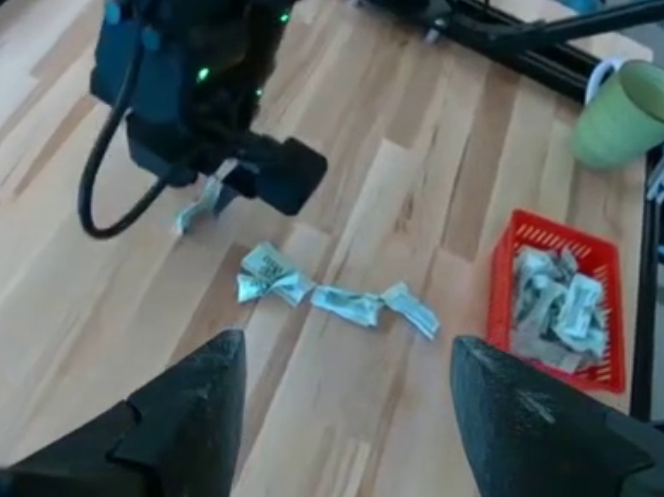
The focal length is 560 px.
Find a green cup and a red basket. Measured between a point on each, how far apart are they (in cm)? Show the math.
Green cup: at (639, 107), depth ≈ 56.3 cm
Red basket: at (532, 230), depth ≈ 53.3 cm
Offset in the image plane ≈ 17.8 cm
Depth offset = 56.3 - 53.3 = 3.0 cm
Straight-line distance = sqrt(offset in the image plane^2 + depth offset^2) = sqrt(17.8^2 + 3.0^2) = 18.1 cm
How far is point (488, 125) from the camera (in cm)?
65.1
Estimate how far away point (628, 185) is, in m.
0.66
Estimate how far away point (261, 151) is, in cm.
40.7
